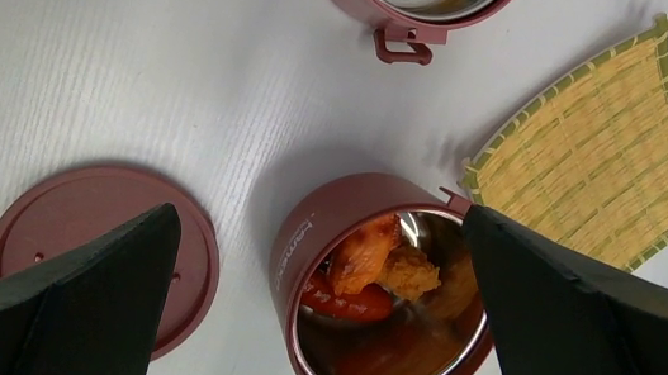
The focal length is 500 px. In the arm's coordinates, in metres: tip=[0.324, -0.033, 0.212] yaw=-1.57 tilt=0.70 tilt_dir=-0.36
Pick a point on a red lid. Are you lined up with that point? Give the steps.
Red lid: at (77, 205)
Going straight down, the gripper lands at: (242, 119)
Gap right in the picture ≈ -0.107 m
Gap up in the picture ≈ -0.052 m
Picture right, in the arm's axes = (cos(yaw), sin(yaw)) = (cos(-1.57), sin(-1.57)) = (0.001, -1.000)
Picture up, in the arm's axes = (-sin(yaw), cos(yaw)) = (1.000, 0.001)
Move = gap right × picture right + gap up × picture up = -0.107 × (0.001, -1.000) + (-0.052) × (1.000, 0.001) = (-0.052, 0.107) m
Target = tip + move = (0.324, -0.033) + (-0.052, 0.107) = (0.272, 0.074) m
Length of the move = √((-0.052)² + 0.107²) = 0.119 m
Lined up (within 0.02 m)? 0.119 ≥ 0.02, so no
